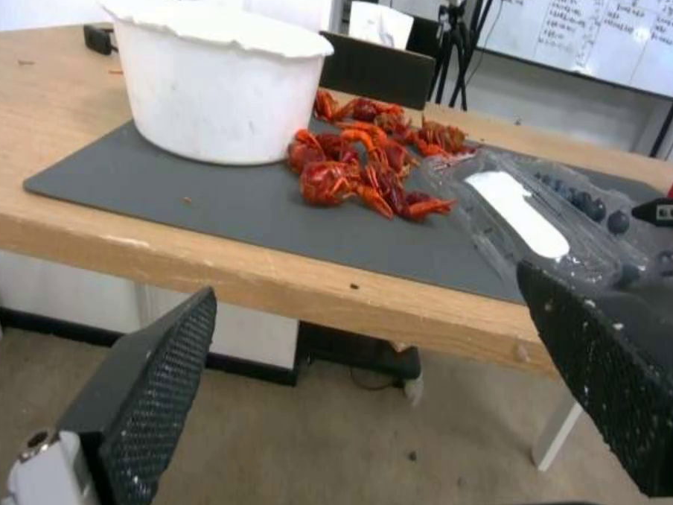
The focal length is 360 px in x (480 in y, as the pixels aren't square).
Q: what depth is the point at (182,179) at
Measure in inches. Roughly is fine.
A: 14in
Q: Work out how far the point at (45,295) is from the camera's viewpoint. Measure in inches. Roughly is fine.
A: 45in
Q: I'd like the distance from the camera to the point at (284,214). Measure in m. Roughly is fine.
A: 0.33m
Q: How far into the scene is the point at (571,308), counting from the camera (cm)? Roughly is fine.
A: 9cm
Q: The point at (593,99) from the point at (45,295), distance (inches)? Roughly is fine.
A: 131in
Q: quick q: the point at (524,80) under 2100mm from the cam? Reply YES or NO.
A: NO
